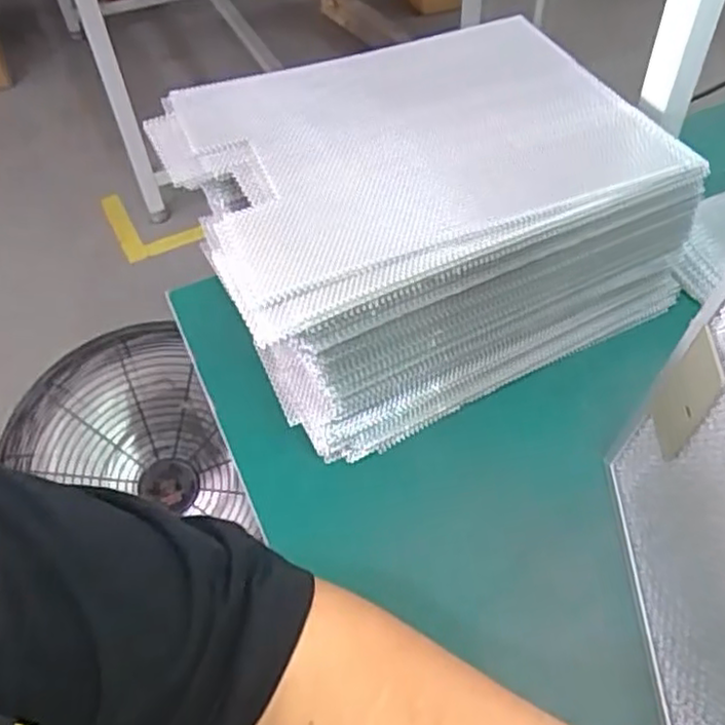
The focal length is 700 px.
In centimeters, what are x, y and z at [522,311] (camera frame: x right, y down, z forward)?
(12.1, -3.9, 52.0)

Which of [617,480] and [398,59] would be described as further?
[398,59]

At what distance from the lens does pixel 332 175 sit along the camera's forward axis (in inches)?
19.46

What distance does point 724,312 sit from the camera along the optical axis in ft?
1.21

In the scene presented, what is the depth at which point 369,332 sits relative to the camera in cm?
45.3

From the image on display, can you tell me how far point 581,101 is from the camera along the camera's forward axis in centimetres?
54.1

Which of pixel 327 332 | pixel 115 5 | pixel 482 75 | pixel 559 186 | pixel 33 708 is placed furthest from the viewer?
pixel 115 5

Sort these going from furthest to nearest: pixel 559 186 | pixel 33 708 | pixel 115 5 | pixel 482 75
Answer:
pixel 115 5
pixel 482 75
pixel 559 186
pixel 33 708

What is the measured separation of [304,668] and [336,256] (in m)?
0.23

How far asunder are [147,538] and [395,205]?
0.27 meters

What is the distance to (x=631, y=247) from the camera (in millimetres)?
526

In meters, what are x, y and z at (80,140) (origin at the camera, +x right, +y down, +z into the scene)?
(-0.775, -0.620, 1.971)

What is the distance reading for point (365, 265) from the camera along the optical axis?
0.44m

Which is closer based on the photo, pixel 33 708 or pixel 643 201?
pixel 33 708

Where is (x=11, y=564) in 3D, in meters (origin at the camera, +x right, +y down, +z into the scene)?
(-0.119, 0.067, 0.259)

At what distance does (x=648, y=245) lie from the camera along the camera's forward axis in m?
0.54

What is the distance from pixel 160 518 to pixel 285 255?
18.7 cm

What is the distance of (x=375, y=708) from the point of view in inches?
11.49

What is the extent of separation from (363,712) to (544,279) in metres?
0.32

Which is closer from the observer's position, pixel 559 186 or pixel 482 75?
pixel 559 186

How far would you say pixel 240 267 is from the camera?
45.5 cm

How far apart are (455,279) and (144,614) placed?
26.5 centimetres

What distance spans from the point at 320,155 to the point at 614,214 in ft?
0.72
